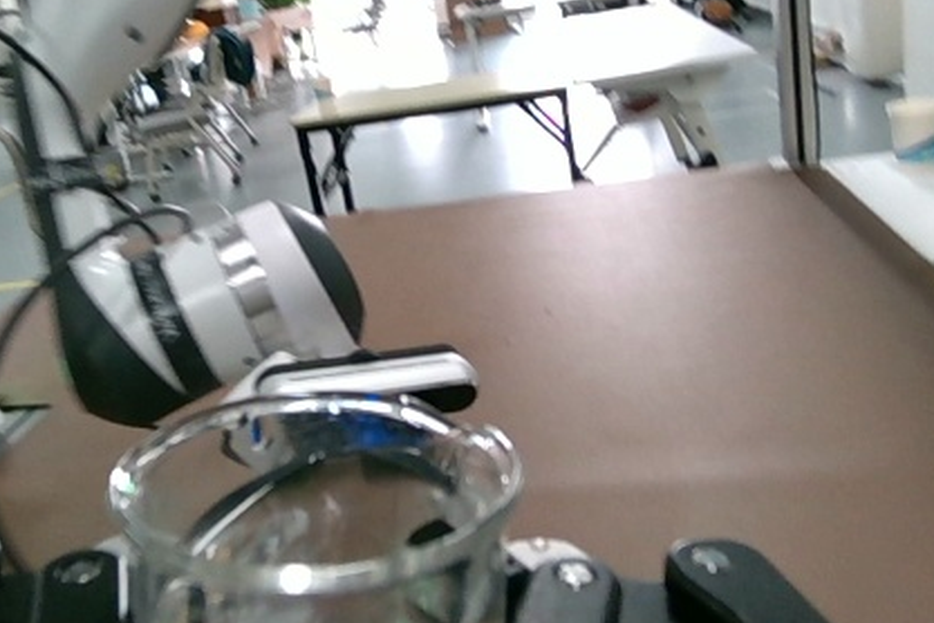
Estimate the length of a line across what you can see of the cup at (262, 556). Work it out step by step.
True size ≈ 4.8 cm
Opposite edges: (133, 556), (502, 556)
Apparent size = 502 - 133 = 369 px
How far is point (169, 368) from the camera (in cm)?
44.1
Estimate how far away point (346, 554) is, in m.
0.152
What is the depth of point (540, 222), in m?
1.220
